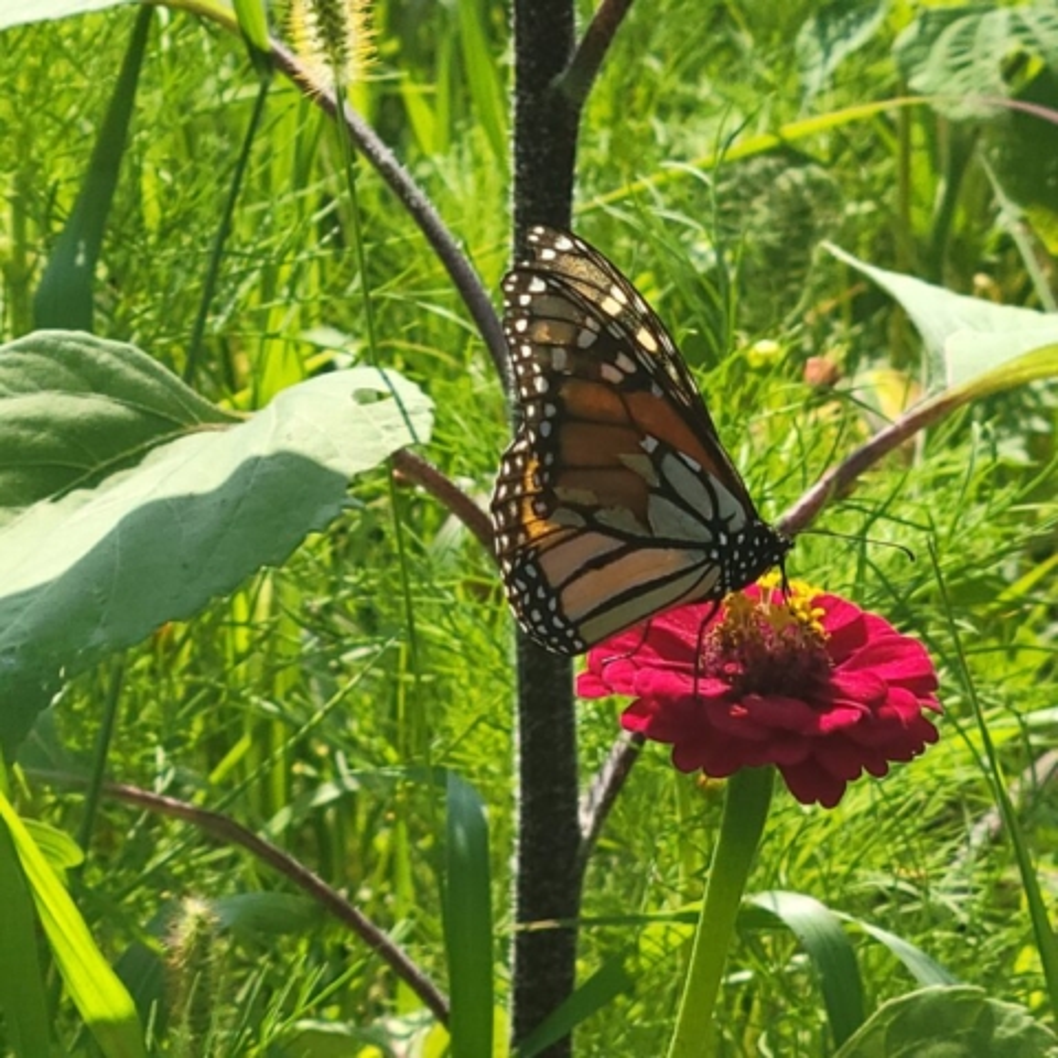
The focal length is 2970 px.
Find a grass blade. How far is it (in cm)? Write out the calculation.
Pixel: (823, 955)
Opposite edges: (790, 893), (860, 1023)
Span in the image = √((860 − 790)² + (1023 − 893)²) = 148 px
Actual span ≈ 2.0 cm
Distance from the camera = focal length × actual span / span in the image = 2970 × 2.0 / 148 = 40.1 cm
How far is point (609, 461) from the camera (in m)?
0.410
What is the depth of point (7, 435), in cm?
37.1
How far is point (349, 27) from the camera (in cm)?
38.5
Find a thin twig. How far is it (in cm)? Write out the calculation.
Pixel: (294, 876)
Opposite edges: (34, 770), (448, 1008)
Span in the image = √((448 − 34)² + (1008 − 770)²) = 478 px
Actual span ≈ 6.7 cm
Distance from the camera = focal length × actual span / span in the image = 2970 × 6.7 / 478 = 41.6 cm
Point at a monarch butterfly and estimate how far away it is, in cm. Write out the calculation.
Pixel: (611, 461)
Opposite edges: (558, 232), (642, 620)
Span in the image = √((642 − 558)² + (620 − 232)²) = 397 px
Actual span ≈ 5.4 cm
Distance from the camera = focal length × actual span / span in the image = 2970 × 5.4 / 397 = 40.4 cm
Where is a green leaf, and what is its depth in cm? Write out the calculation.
Pixel: (91, 203)
Opposite edges: (56, 325), (148, 7)
Span in the image = √((148 − 56)² + (325 − 7)²) = 331 px
Actual span ≈ 4.7 cm
Distance from the camera = focal length × actual span / span in the image = 2970 × 4.7 / 331 = 42.2 cm
